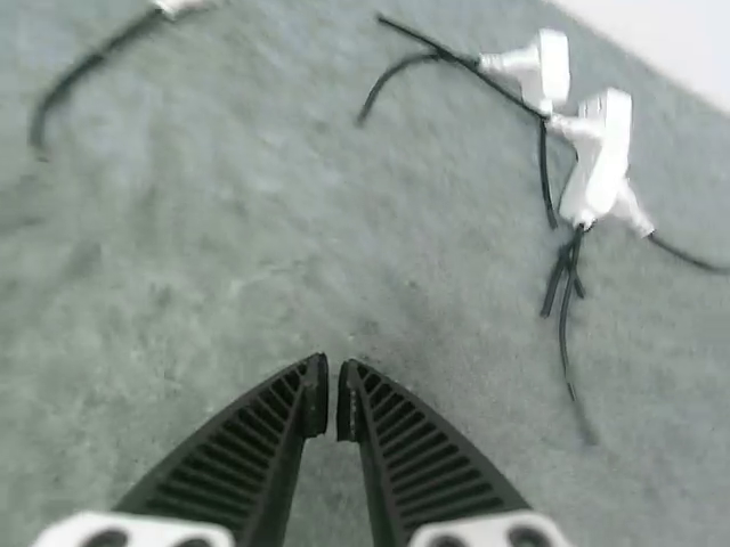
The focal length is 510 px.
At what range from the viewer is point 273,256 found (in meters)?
0.233

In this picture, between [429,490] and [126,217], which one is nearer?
[429,490]

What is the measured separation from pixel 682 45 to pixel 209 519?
53.0 centimetres

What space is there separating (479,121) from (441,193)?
0.072 m

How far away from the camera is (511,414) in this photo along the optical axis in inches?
10.06

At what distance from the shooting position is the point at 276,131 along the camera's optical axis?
261mm

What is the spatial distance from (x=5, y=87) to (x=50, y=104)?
0.018 meters

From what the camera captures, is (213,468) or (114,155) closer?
(213,468)

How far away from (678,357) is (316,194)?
24.9 cm

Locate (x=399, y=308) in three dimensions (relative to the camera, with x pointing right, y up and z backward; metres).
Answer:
(0.012, -0.017, -0.251)

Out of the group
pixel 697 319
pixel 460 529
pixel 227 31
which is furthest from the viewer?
pixel 697 319

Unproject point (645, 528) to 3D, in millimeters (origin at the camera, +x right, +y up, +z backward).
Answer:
(138, -131, -265)

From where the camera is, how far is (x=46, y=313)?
18.7 centimetres

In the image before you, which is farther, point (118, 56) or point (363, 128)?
point (363, 128)

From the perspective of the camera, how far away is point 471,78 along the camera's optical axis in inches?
13.64

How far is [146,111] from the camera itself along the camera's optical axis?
23.4cm

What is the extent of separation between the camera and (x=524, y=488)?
0.243 m

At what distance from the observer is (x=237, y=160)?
245mm

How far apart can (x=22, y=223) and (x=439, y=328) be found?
183mm

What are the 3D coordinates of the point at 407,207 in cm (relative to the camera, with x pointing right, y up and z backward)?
(1.8, 3.6, -27.9)

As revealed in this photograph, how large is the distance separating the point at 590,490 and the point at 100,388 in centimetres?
22.8

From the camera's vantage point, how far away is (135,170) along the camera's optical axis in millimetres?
221

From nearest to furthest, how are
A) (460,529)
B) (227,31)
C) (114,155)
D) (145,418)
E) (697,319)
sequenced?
(460,529), (145,418), (114,155), (227,31), (697,319)
